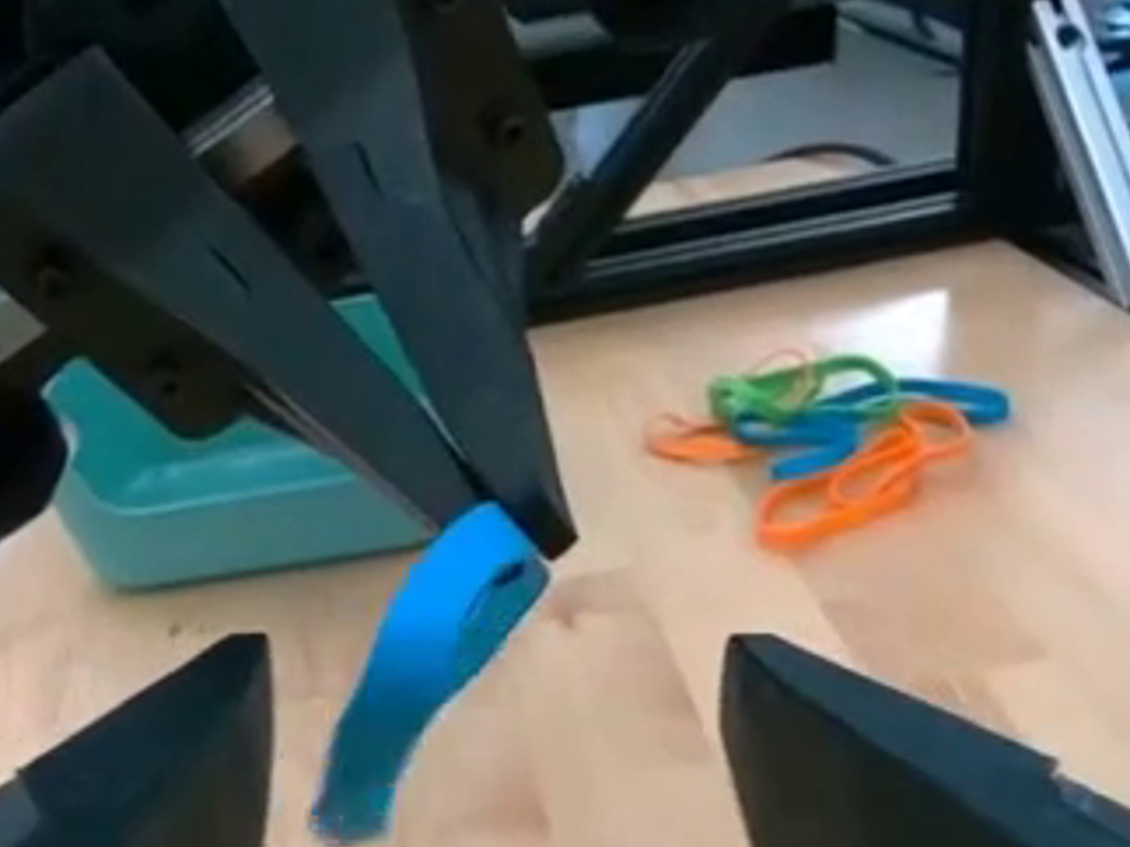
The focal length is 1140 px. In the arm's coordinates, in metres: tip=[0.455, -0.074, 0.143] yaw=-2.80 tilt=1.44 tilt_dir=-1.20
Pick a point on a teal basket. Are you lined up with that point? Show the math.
Teal basket: pixel (236, 505)
Going straight down, the gripper lands at: (509, 702)
Error right in the picture ≈ -0.085 m
Error up in the picture ≈ 0.245 m
Picture right, in the arm's axes = (cos(yaw), sin(yaw)) = (cos(-2.80), sin(-2.80)) = (-0.942, -0.335)
Picture up, in the arm's axes = (-sin(yaw), cos(yaw)) = (0.335, -0.942)
Move = error right × picture right + error up × picture up = -0.085 × (-0.942, -0.335) + 0.245 × (0.335, -0.942) = (0.162, -0.202) m
Target = tip + move = (0.455, -0.074) + (0.162, -0.202) = (0.617, -0.276) m
Length of the move = √(0.162² + (-0.202)²) = 0.259 m
Lined up (within 0.02 m)? 0.259 ≥ 0.02, so no
